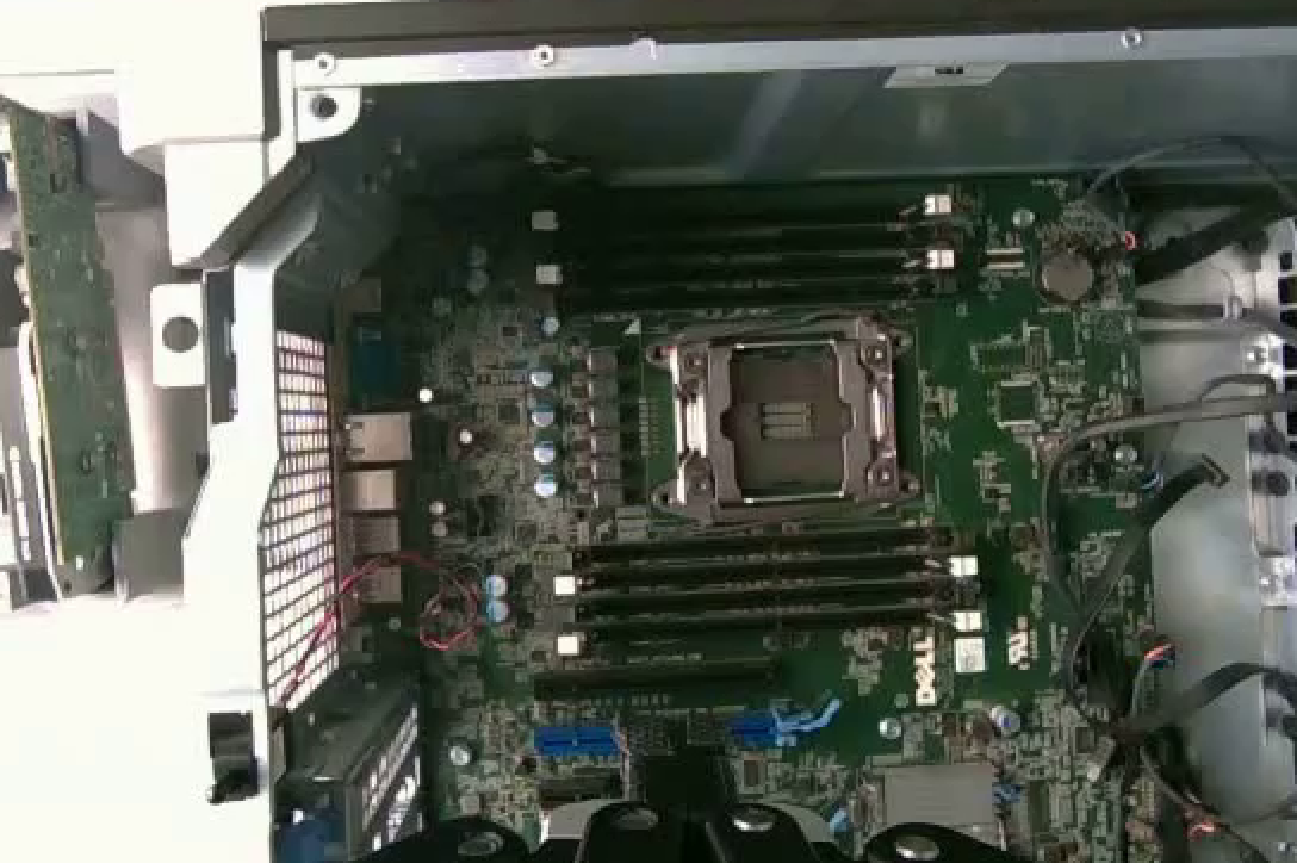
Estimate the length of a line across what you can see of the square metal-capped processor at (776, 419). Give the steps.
Actual size ≈ 8.2 cm
Endpoints: (678, 426), (892, 411)
Apparent size = √((892 - 678)² + (426 - 411)²) = 215 px
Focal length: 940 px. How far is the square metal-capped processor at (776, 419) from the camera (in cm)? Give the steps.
Depth = focal length × actual size / apparent size = 940 × 8.2 / 215 = 35.9 cm
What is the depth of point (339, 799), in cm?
24.9
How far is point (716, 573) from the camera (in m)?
0.359
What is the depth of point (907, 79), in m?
0.260
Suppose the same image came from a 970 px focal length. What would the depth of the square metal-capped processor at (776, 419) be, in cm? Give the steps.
Depth = focal length × actual size / apparent size = 970 × 8.2 / 215 = 37.0 cm
